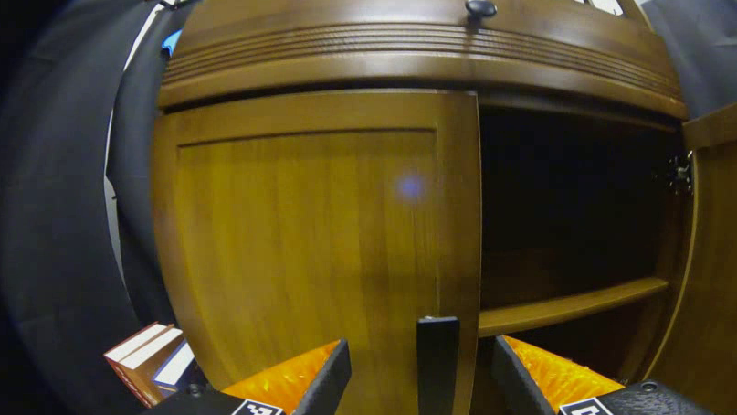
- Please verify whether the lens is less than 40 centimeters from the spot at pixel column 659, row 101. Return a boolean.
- true
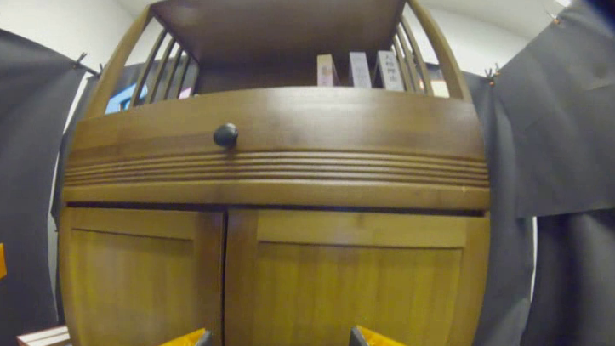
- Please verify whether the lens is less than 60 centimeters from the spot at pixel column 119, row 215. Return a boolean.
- true
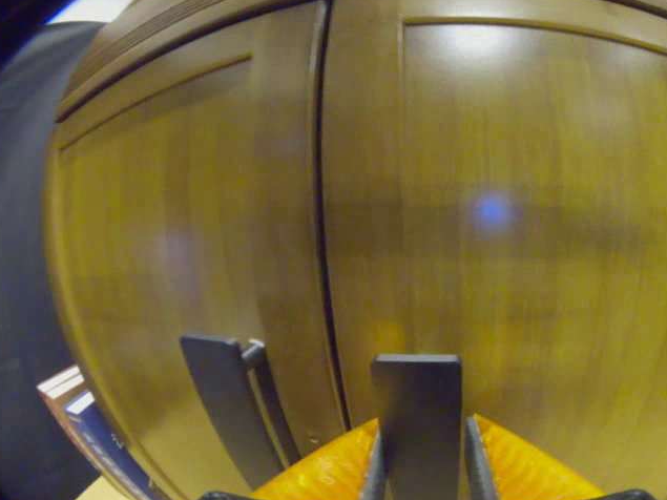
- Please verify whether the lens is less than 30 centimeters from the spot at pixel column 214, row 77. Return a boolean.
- true
